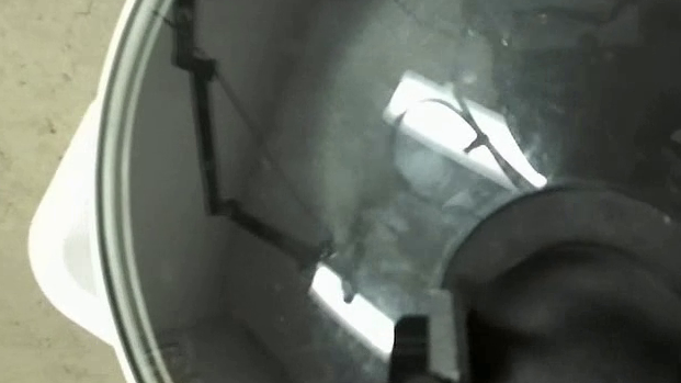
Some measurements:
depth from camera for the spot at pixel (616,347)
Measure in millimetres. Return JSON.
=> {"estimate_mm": 150}
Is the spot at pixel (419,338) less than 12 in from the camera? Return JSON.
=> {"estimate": true}
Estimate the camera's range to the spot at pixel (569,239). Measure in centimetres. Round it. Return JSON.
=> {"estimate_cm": 16}
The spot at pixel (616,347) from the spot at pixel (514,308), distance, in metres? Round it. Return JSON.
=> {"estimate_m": 0.02}
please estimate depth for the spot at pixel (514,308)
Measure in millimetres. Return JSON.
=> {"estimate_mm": 155}
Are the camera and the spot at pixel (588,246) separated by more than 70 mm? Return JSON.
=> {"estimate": true}
